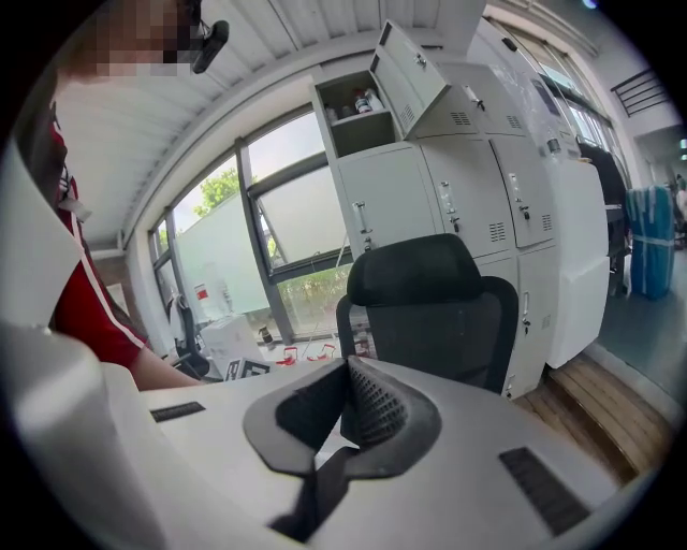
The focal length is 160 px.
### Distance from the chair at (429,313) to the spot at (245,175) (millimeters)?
1869 mm

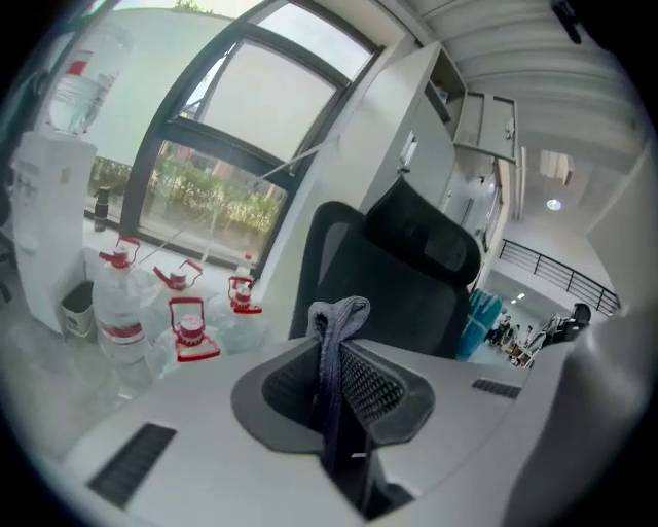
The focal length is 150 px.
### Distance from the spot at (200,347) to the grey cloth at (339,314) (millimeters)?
488 mm

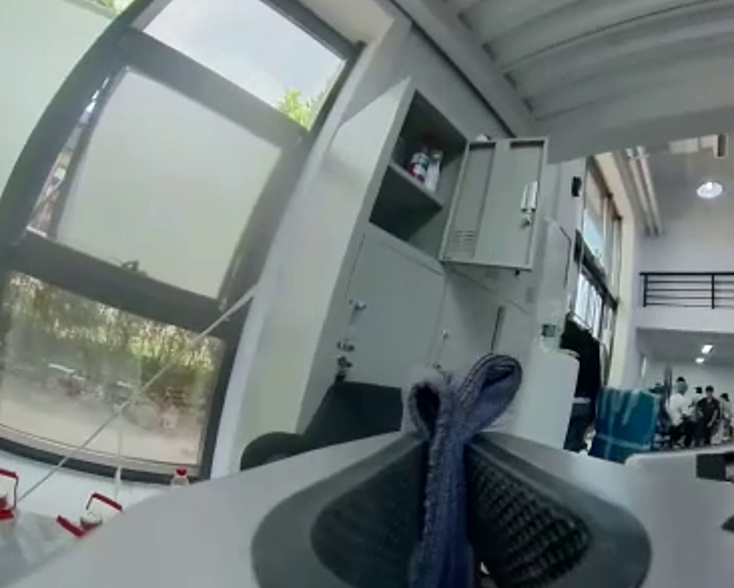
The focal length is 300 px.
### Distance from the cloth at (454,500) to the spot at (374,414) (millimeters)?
541 mm

